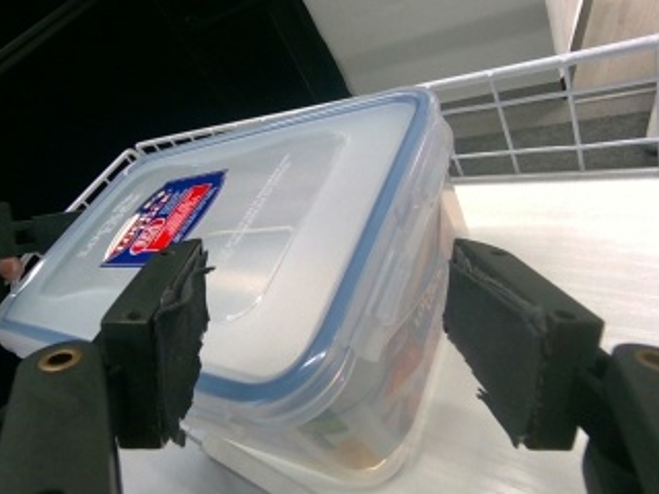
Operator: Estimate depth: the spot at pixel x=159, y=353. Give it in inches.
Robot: 2.7 inches
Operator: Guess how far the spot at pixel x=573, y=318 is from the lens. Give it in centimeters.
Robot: 7.2 centimeters
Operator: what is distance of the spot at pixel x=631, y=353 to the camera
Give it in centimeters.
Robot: 6.8 centimeters
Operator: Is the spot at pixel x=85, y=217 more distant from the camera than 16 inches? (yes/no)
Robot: no
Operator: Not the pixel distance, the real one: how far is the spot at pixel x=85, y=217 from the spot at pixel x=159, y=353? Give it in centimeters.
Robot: 23.0 centimeters
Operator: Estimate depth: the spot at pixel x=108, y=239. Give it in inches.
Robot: 9.4 inches
